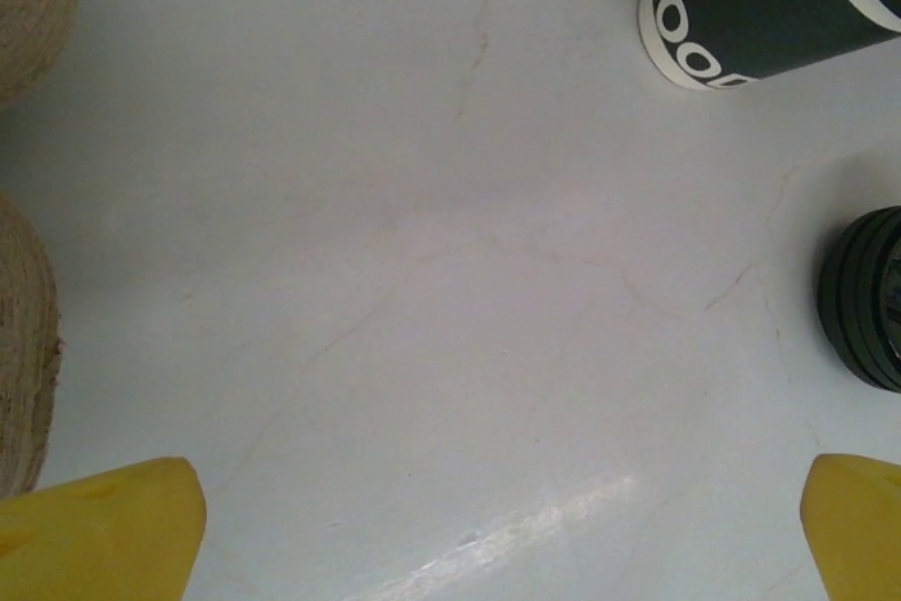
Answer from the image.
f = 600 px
**Question:** Is the gripper going to be short of the black cup near (x=900, y=276) even after moving 30 cm in the direction it points?
**Answer:** No.

**Question:** how much do we shift the wrist sideways to center the fingers on the black cup near (x=900, y=276)
(in centimeters) Just the number. Positive means right.
**Answer:** 19

